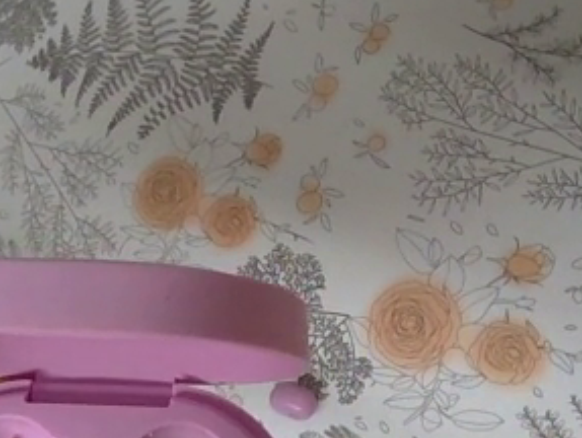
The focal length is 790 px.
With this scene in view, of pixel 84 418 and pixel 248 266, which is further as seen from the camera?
pixel 248 266

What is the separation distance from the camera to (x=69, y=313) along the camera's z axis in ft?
0.261

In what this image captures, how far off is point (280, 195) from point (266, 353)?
0.304 meters

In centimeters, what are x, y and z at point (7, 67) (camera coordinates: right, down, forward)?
(-17.6, -9.3, 48.3)

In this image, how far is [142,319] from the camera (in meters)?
0.080

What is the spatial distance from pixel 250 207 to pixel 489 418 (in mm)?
151

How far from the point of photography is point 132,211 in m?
0.421

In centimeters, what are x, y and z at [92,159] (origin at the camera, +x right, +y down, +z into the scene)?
(-11.2, -3.3, 44.0)

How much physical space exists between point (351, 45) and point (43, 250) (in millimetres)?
200

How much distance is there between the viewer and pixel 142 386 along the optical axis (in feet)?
0.370

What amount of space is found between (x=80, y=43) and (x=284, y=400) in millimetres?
250

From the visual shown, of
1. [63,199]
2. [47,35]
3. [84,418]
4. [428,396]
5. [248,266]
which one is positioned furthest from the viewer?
[47,35]

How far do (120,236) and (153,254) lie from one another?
2.4cm

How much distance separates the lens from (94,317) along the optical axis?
79 mm

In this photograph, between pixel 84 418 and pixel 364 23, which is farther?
pixel 364 23

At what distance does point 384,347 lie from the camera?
356 millimetres

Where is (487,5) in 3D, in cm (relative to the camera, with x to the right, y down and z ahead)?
(9.3, -10.1, 38.5)

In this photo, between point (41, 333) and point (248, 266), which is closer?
point (41, 333)

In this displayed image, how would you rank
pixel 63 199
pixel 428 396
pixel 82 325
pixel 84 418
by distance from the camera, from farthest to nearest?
1. pixel 63 199
2. pixel 428 396
3. pixel 84 418
4. pixel 82 325

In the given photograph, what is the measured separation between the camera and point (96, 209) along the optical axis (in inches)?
16.91

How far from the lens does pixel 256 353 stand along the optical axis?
94 mm

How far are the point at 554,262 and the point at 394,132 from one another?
96 millimetres

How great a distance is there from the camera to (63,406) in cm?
10.9
